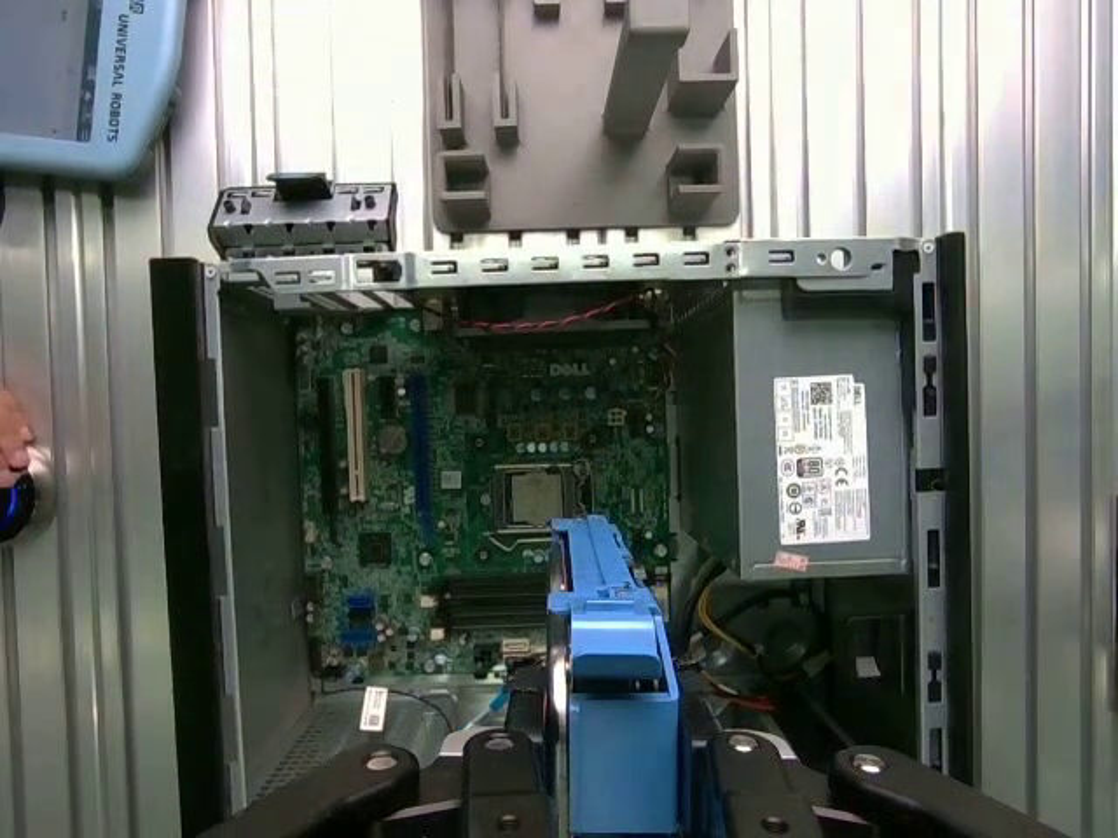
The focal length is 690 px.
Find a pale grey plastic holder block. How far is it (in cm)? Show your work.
Position in the image: (584, 114)
Edge pixels: (428, 116), (734, 116)
Size in pixels = 734 - 428 = 306 px
True size ≈ 20.6 cm
Depth = focal length · true size / size in pixels = 690 · 20.6 / 306 = 46.5 cm
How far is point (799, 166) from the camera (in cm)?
47.4
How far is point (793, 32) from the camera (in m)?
0.472
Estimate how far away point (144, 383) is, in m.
0.472
